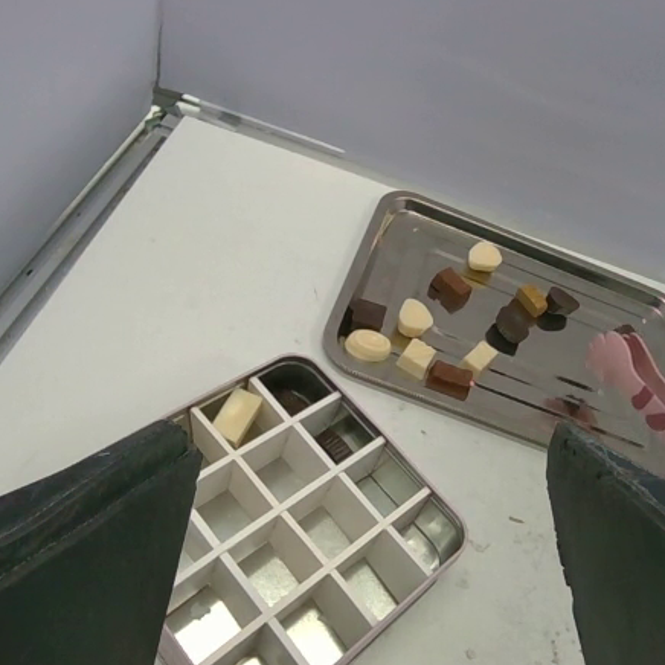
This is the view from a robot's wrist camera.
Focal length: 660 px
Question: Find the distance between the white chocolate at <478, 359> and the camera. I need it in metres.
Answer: 0.574 metres

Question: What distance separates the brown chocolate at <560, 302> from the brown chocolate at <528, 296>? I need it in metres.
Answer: 0.039 metres

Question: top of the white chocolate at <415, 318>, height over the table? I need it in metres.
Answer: 0.019 metres

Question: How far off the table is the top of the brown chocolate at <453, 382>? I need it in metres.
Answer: 0.015 metres

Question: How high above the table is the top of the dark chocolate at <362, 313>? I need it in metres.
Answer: 0.015 metres

